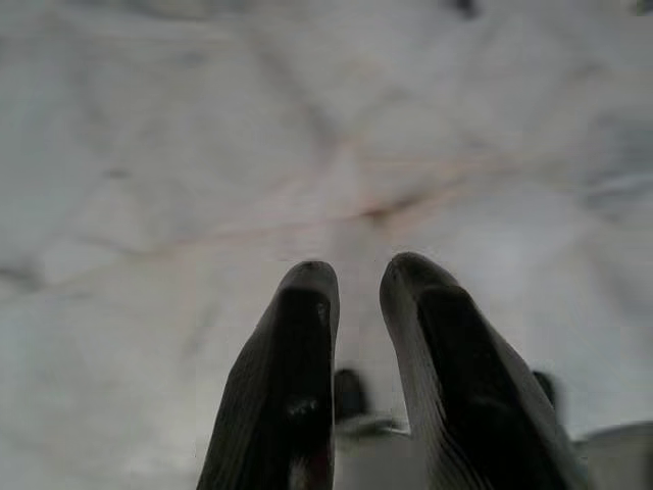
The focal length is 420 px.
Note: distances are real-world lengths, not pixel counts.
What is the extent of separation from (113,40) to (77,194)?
1.044 ft

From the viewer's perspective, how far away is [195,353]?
67.0 centimetres

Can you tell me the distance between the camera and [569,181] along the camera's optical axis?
2.544 ft

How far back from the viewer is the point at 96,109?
79.5 centimetres

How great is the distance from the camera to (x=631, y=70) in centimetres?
79.8

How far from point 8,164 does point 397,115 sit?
0.750 m

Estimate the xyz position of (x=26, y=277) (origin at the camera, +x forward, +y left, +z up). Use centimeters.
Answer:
(76.1, 56.5, -5.7)

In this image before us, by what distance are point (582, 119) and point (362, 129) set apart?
0.422 meters

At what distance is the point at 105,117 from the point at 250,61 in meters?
0.300

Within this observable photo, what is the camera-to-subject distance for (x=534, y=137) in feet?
2.561

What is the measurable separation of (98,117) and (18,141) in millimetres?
161

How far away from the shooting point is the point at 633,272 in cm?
75.9

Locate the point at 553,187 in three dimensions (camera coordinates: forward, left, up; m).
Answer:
(0.773, -0.418, 0.111)

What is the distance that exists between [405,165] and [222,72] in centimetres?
39.4

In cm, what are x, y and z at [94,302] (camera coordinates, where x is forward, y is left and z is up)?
(74.0, 42.5, -10.1)

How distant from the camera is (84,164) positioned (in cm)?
78.2

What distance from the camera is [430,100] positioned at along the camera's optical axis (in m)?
0.784

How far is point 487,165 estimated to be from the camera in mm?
771
